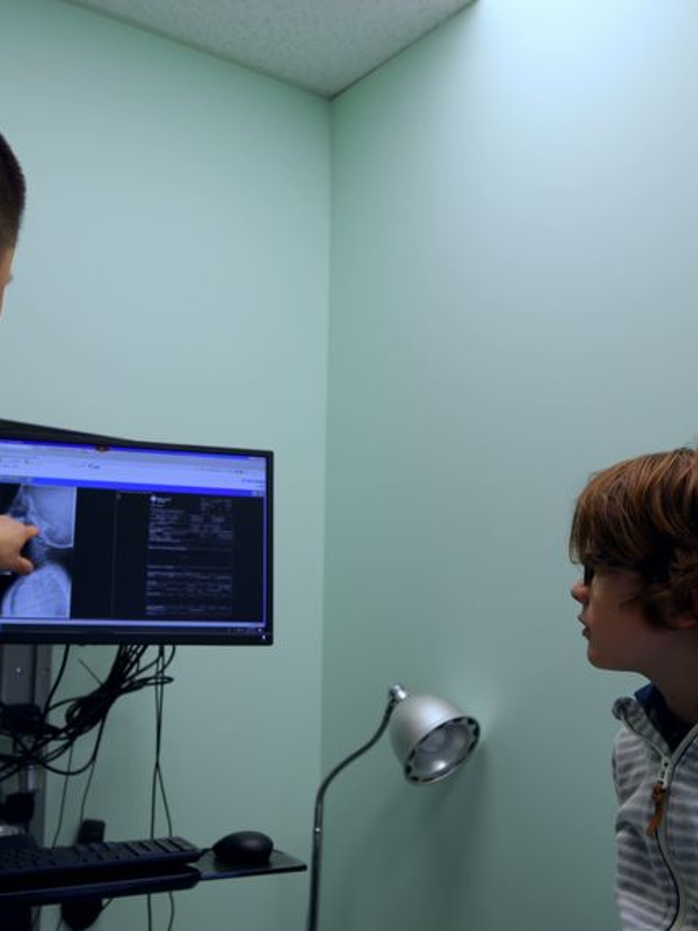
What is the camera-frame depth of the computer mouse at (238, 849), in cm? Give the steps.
Edge pixels: (210, 849), (274, 849)
Physical size parallel to the image plane ≈ 10.5 cm
Size in the image = 274 - 210 = 64 px
Focal length ≈ 1120 px
Distance from the camera = focal length · physical size / size in the image = 1120 · 10.5 / 64 = 183.8 cm
